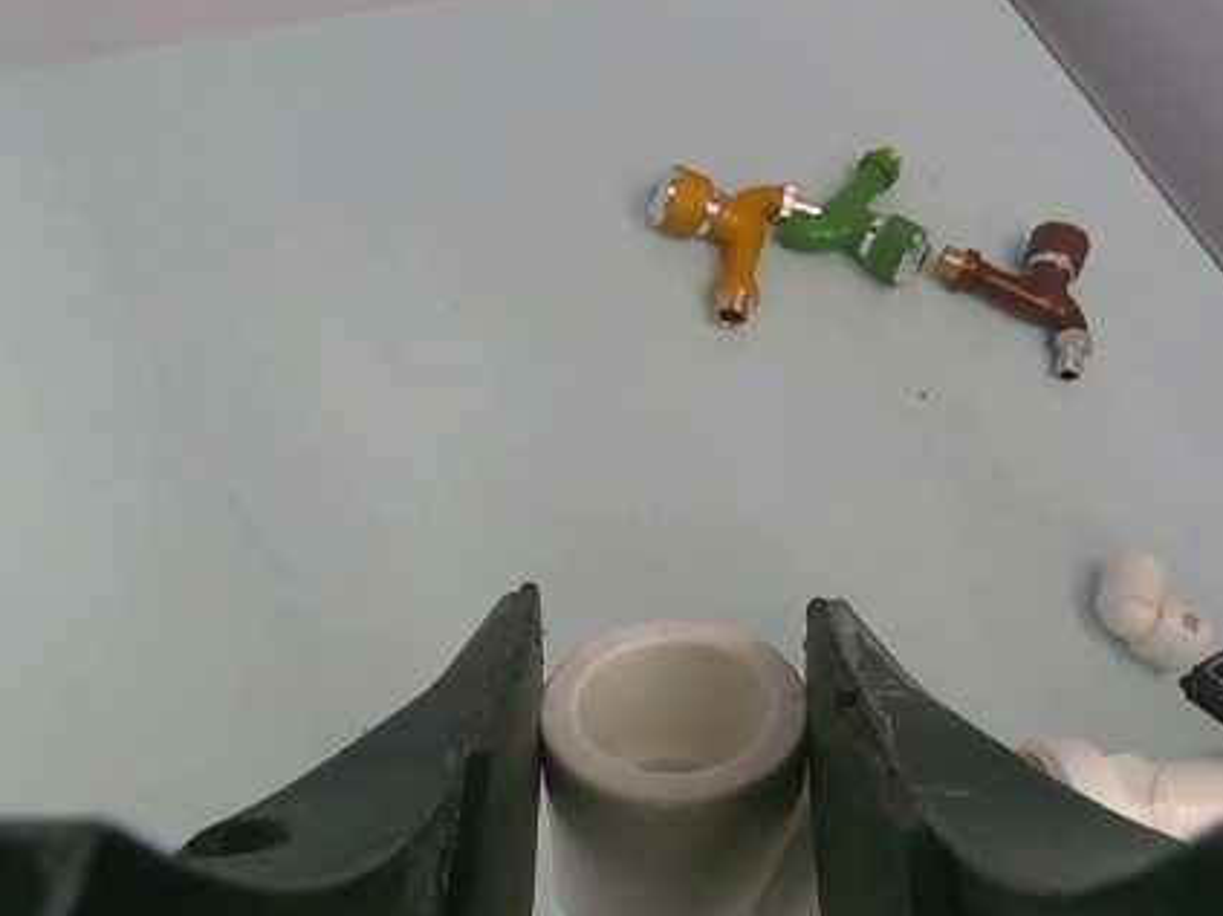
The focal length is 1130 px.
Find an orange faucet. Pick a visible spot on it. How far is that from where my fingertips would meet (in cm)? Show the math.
Where the fingertips would meet: at (686, 622), depth ≈ 14.9 cm
Orange faucet: at (686, 206), depth ≈ 66.5 cm
Forward = object depth - fingertip depth = 66.5 - 14.9 = 51.6 cm
Right of the fingertips ≈ -0.7 cm
Down from the fingertips ≈ -18.4 cm
Distance = √(forward² + right² + down²) = √(51.6² + (-0.7)² + (-18.4)²) = 54.8 cm
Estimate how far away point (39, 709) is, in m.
0.487
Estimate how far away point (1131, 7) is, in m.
0.862
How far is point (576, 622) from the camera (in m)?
0.563
